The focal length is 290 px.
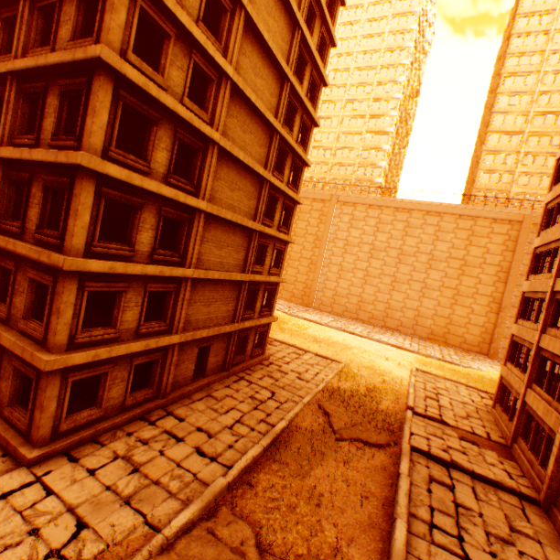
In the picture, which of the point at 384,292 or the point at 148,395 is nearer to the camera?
the point at 148,395

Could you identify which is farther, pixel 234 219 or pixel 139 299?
pixel 234 219

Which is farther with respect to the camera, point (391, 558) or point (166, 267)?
point (166, 267)

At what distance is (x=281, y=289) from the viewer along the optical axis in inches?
1961

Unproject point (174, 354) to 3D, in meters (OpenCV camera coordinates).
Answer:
(-4.93, 3.47, 13.80)

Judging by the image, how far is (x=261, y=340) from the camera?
73.5ft

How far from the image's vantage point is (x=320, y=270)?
46606 millimetres

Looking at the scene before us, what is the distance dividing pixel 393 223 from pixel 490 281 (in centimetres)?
1426

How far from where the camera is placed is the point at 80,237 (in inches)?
363

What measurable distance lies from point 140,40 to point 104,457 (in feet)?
51.6

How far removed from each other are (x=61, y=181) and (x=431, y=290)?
1636 inches

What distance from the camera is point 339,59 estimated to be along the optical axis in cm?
5640

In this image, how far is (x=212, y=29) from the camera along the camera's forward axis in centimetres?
1339

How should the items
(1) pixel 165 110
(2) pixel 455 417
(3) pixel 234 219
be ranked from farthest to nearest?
(2) pixel 455 417 → (3) pixel 234 219 → (1) pixel 165 110

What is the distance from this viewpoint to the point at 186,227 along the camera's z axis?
12952 mm

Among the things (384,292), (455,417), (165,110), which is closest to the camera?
(165,110)

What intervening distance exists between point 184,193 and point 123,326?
5767 mm

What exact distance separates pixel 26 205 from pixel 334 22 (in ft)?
76.6

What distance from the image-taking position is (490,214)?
1459 inches

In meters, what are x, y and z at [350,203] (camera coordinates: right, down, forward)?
(10.88, -11.89, 45.18)

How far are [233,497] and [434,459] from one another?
9349 millimetres

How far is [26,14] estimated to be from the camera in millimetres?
10537

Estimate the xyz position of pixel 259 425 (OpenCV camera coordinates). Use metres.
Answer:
(-0.97, 6.83, 13.92)
